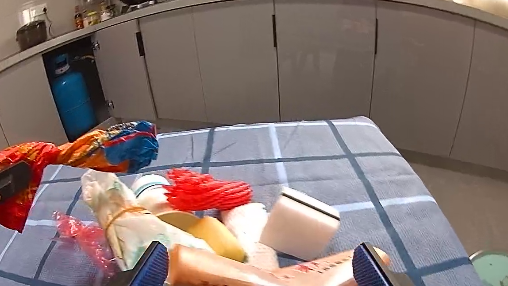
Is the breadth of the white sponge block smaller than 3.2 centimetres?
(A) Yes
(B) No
B
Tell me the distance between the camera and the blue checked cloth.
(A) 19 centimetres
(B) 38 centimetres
B
